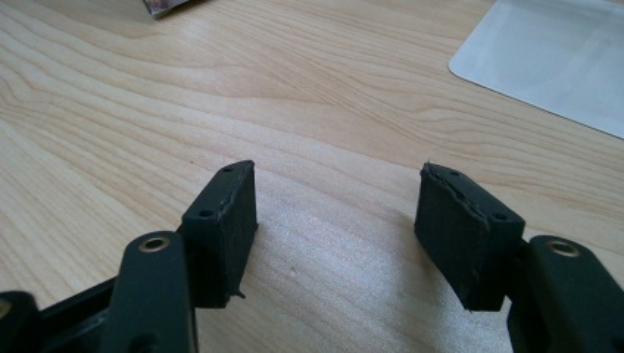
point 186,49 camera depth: 167 mm
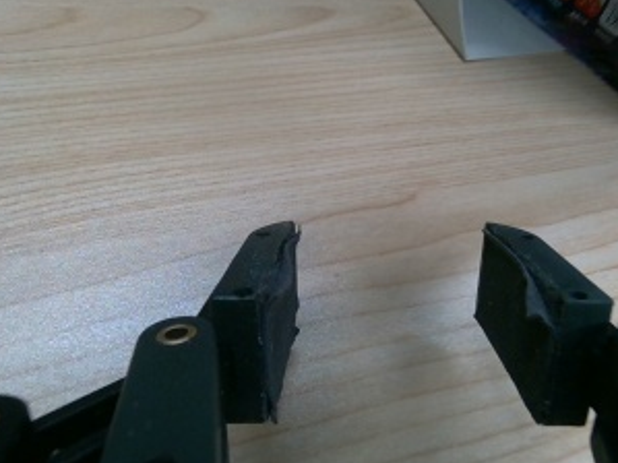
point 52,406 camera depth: 95 mm
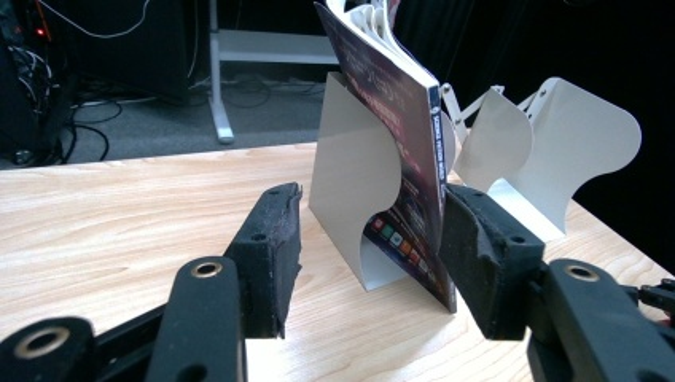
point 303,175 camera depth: 478 mm
